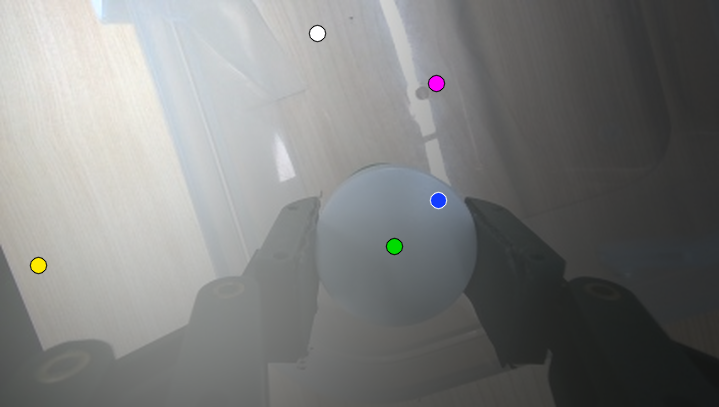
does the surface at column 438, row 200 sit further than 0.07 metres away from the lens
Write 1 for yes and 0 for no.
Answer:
1
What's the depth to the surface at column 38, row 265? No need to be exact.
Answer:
About 0.19 metres.
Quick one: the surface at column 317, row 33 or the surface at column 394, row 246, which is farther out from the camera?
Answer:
The surface at column 317, row 33.
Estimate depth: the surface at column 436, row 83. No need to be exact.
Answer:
About 0.17 metres.
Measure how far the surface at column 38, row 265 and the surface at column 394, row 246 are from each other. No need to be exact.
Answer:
About 0.20 metres.
